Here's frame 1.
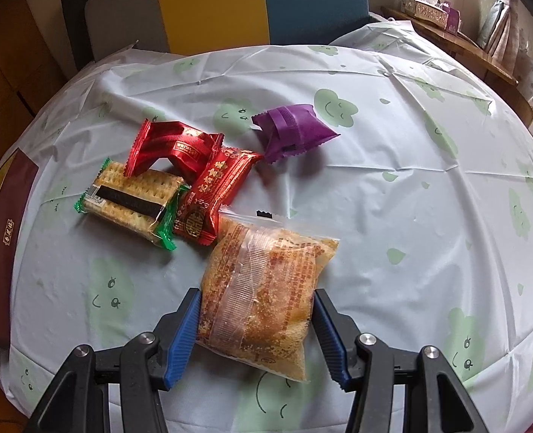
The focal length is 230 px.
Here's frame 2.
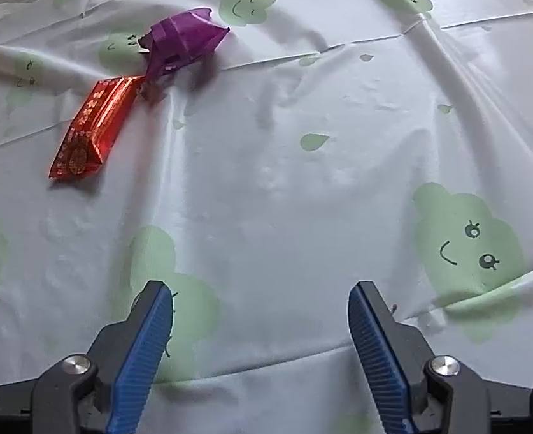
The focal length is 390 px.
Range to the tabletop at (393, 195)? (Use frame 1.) 15.0 centimetres
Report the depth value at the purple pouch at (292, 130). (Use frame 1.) 15.5 centimetres
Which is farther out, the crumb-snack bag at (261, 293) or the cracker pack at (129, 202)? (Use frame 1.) the cracker pack
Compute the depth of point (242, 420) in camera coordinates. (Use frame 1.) 8.5 centimetres
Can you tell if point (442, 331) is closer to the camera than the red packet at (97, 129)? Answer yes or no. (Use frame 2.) yes
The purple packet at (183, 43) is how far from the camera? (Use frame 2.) 21.2 centimetres
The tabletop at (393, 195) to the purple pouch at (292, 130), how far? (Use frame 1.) 8.6 centimetres
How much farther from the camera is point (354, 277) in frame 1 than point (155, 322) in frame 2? 2.1 centimetres
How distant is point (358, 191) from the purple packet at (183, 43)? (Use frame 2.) 13.7 centimetres
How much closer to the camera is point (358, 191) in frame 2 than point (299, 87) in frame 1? 6.5 centimetres
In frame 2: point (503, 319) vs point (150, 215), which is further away point (150, 215)
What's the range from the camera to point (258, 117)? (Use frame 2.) 19.5 centimetres
